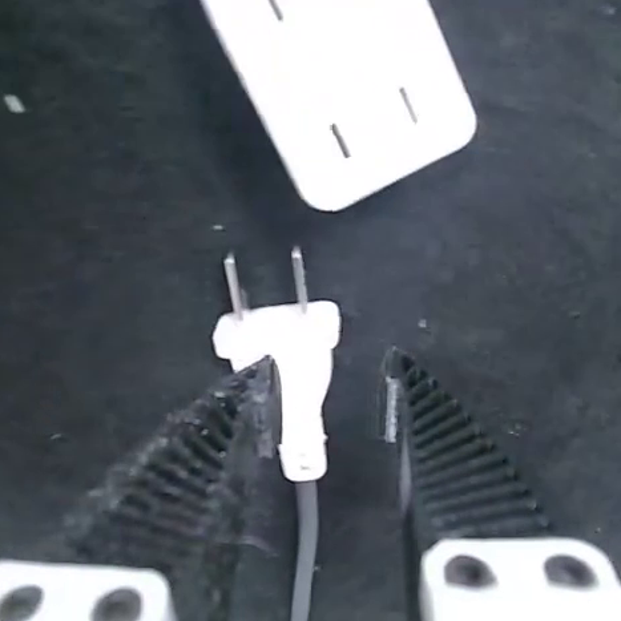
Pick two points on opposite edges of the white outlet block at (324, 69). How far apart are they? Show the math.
Physical span ≈ 2.8 cm
Edge pixels: (254, 105), (434, 15)
Apparent span = √((434 - 254)² + (105 - 15)²) = 201 px
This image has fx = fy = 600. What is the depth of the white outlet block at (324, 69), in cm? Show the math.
Distance = focal length × physical span / apparent span = 600 × 2.8 / 201 = 8.4 cm
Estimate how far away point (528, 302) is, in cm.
12.5
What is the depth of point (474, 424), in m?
0.10
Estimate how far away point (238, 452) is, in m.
0.10
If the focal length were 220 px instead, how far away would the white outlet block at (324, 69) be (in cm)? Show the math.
Distance = focal length × physical span / apparent span = 220 × 2.8 / 201 = 3.1 cm
